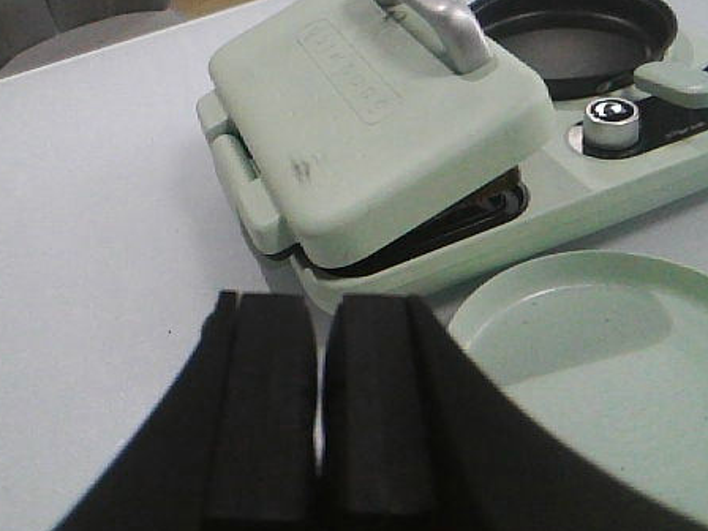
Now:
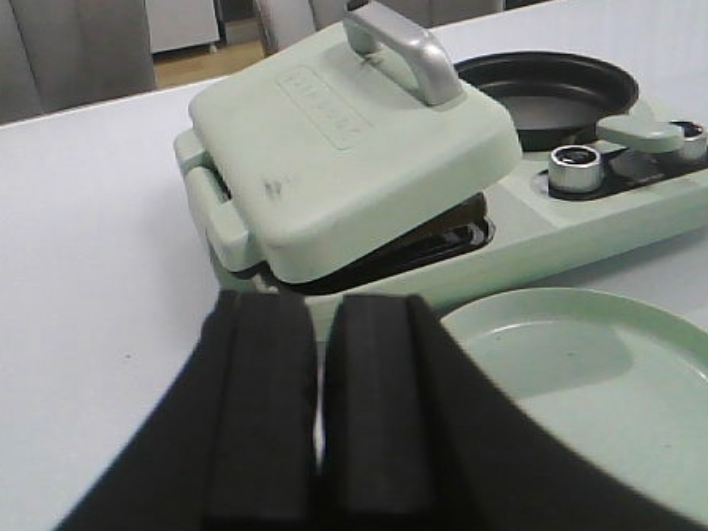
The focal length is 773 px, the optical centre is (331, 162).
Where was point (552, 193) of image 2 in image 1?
[587, 150]
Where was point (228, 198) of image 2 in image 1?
[257, 174]
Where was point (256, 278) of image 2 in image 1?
[291, 259]
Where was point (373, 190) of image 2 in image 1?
[405, 173]
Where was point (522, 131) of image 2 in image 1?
[554, 83]
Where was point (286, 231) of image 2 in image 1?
[318, 219]
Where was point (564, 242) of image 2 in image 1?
[601, 205]
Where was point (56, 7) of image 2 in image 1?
out of view
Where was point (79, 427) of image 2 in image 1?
[129, 407]
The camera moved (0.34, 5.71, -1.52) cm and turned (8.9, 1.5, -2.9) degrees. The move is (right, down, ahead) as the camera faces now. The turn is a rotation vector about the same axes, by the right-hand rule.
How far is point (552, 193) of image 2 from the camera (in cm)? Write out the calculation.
In image 1: (587, 150)
Lens distortion: small
With the camera's turn undone = (587, 150) rotated by (-8.9, -1.5, 2.9) degrees = (565, 283)
Disparity in y = 283 - 193 = 90 px
Pixels from centre = 283 - 162 = 121 px
Depth = (focal length * move down - pixels from centre * move ahead) / disparity = (773 * 5.71 - 121 * (-1.52)) / 90 = (4413.83 - (-183.92)) / 90 = 4597.75 / 90 = 51.1 cm
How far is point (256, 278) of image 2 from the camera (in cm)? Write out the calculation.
In image 1: (291, 259)
Lens distortion: small
With the camera's turn undone = (291, 259) rotated by (-8.9, -1.5, 2.9) degrees = (261, 382)
Disparity in y = 382 - 278 = 104 px
Pixels from centre = 382 - 162 = 220 px
Depth = (focal length * move down - pixels from centre * move ahead) / disparity = (773 * 5.71 - 220 * (-1.52)) / 104 = (4413.83 - (-334.4)) / 104 = 4748.23 / 104 = 45.7 cm
